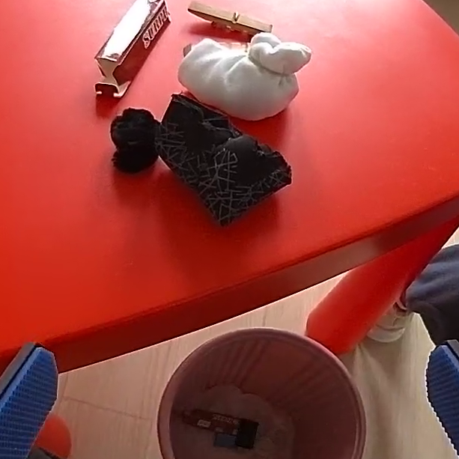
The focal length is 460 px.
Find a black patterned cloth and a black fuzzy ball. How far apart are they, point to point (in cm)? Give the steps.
Black patterned cloth: pixel (226, 165), depth ≈ 19.8 cm
Black fuzzy ball: pixel (135, 141), depth ≈ 21.3 cm
Difference across the image ≈ 4.6 cm
Depth difference = 21.3 - 19.8 = 1.5 cm
Distance = sqrt(difference across the image^2 + depth difference^2) = sqrt(4.6^2 + 1.5^2) = 4.8 cm
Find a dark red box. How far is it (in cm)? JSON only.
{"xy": [135, 41], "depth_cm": 25.6}
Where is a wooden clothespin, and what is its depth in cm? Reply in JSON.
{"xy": [228, 17], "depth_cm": 29.3}
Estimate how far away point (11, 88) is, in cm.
24.0
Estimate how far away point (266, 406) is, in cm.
59.6
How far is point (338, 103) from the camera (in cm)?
27.8
